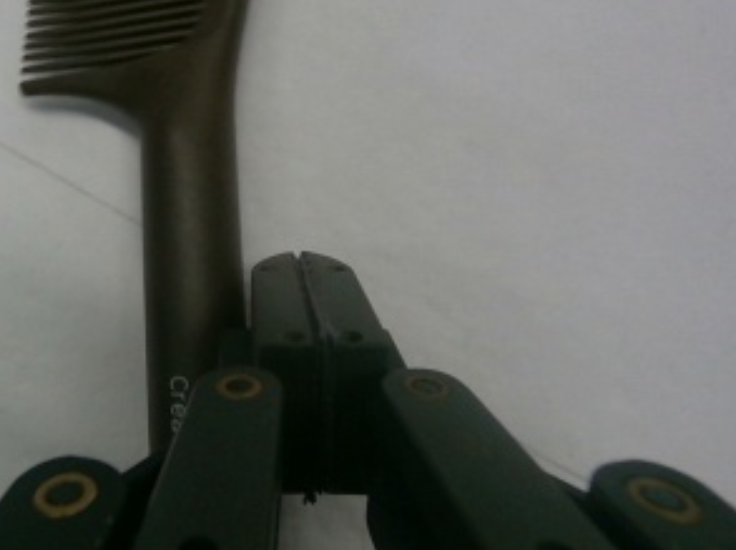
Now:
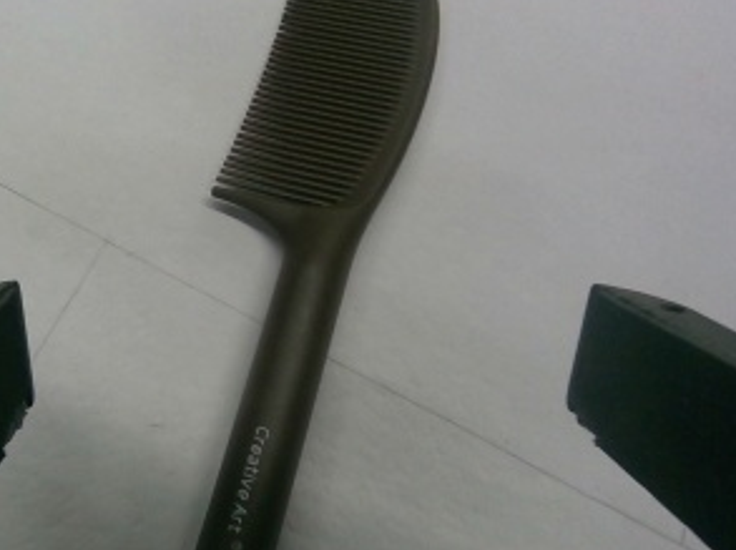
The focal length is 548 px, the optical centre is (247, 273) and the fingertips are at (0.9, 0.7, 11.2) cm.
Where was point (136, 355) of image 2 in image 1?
out of view
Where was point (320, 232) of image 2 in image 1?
[173, 85]
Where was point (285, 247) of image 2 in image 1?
[136, 124]
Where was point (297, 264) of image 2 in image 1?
[159, 136]
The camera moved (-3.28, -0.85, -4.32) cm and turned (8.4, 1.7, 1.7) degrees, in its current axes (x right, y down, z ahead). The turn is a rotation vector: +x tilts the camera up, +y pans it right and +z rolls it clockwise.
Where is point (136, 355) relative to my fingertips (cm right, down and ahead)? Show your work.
In image 1: out of view, so can't triangulate
Depth ≈ 15.8 cm
Right of the camera = (x − centre x) × depth ÷ focal length = (136 − 247) × 15.8 ÷ 548 = -3.2 cm
Down from the camera = (y − centre y) × depth ÷ focal length = (355 − 273) × 15.8 ÷ 548 = 2.4 cm
Offset = (right, down, depth) − fingertips = (-3.2, 2.4, 15.8) − (0.9, 0.7, 11.2) = (-4.1, 1.7, 4.6) cm
Between the fingers? no
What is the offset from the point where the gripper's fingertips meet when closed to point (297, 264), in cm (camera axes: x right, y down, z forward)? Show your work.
In image 1: (159, 136)
Lens distortion: small
Corrected for the turn = (159, 136) rotated by (-8.4, -1.7, -1.7) degrees = (142, 221)
Parallax in x = 142 − 297 = -155 px
Pixels from centre = 142 − 247 = -105 px
Depth = (focal length × move right − pixels from centre × move ahead) ÷ parallax = (548 × (-3.28) − (-105) × (-4.32)) ÷ (-155) = (-1797.44 − 453.6) ÷ (-155) = -2251.04 ÷ (-155) = 14.5 cm
Right of the camera = (x − centre x) × depth ÷ focal length = (297 − 247) × 14.5 ÷ 548 = 1.3 cm
Down from the camera = (y − centre y) × depth ÷ focal length = (264 − 273) × 14.5 ÷ 548 = -0.2 cm
Offset = (right, down, depth) − fingertips = (1.3, -0.2, 14.5) − (0.9, 0.7, 11.2) = (0.4, -0.9, 3.3) cm
Between the fingers? no
